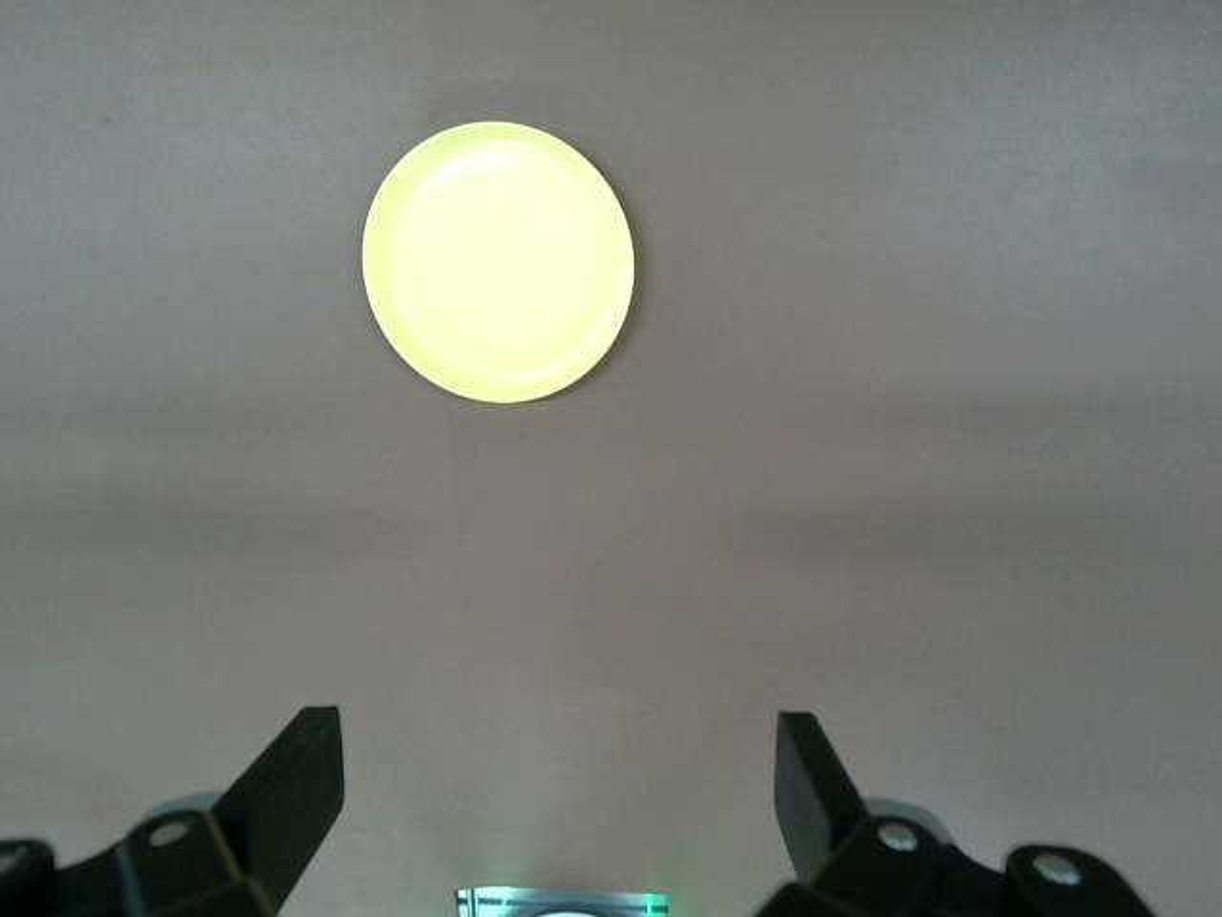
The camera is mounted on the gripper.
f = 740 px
With the gripper opened to 4 in, will the yellow plate at (499, 239) fit between the fingers? (yes/no)
=> No.
Work out how far the yellow plate at (499, 239) is from the camera's viewpoint. Tell me briefly.
=> Roughly 20.0 in from the viewpoint.
